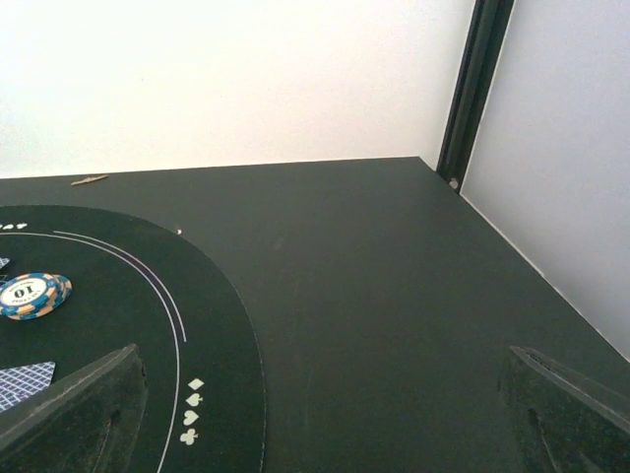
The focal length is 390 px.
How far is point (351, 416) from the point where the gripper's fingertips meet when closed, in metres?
0.15

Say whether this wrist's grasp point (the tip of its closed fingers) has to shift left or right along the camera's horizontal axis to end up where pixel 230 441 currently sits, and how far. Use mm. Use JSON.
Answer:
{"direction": "left", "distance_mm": 46}

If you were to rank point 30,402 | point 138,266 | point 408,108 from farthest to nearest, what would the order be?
1. point 408,108
2. point 138,266
3. point 30,402

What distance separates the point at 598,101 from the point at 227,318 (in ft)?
1.16

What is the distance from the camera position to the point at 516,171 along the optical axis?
0.43 metres

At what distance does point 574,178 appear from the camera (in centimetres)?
35.4

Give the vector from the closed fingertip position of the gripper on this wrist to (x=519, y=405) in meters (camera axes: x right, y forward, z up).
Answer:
(0.044, -0.009, -0.005)

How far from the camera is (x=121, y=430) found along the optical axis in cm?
8.6

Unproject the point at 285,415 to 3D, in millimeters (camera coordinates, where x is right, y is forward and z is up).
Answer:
(-14, 222, -103)

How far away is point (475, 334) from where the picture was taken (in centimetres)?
27.7

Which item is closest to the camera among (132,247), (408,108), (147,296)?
(147,296)

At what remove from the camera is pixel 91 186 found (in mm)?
434

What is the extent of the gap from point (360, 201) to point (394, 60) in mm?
175

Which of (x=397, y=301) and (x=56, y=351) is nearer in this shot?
(x=56, y=351)

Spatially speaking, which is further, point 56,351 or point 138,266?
point 138,266

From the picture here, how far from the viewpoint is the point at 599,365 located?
0.26 meters

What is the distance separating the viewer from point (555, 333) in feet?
0.92

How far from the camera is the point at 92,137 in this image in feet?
1.44

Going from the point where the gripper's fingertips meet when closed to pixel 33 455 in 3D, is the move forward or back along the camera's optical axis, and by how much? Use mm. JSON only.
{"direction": "back", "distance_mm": 35}

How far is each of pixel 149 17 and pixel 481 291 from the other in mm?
407

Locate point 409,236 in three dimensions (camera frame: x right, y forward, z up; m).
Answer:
(0.095, 0.375, 0.001)

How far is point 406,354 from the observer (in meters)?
0.26

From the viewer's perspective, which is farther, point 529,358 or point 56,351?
point 56,351

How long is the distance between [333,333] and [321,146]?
0.957 feet

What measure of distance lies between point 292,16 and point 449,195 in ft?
0.86

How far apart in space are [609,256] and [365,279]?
21.1 cm

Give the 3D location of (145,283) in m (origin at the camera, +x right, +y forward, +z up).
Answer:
(-0.132, 0.306, -0.036)
